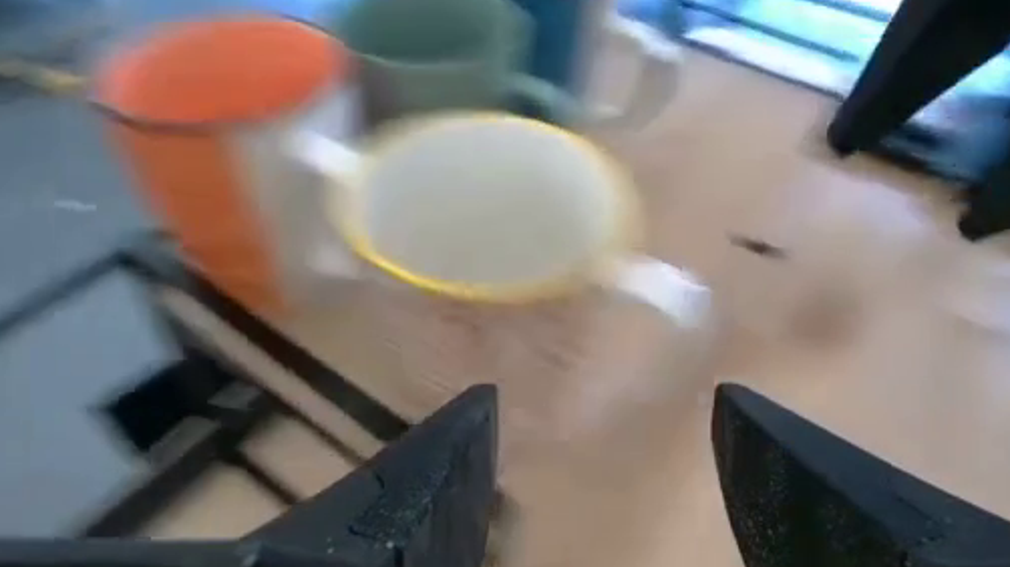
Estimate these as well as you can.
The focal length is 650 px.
what is distance of the orange mug seen at (208, 93) to the camera
Measure in centimeters. Number only. 26.0
How wide is the orange mug seen at (208, 93) from the gripper's point of view? Measure in centimeters. Number only. 7.2
wondering how long the orange mug seen at (208, 93) is
Measure in centimeters. Number only. 10.3
Which of the cream-white mug seen at (449, 165) and the green mug seen at (437, 37) is at the greater distance from the camera? green mug
Estimate, in the real 3D scene, the distance from the green mug seen at (437, 37) to the orange mug seen at (208, 93). Measure in centimeters. Number only. 11.4
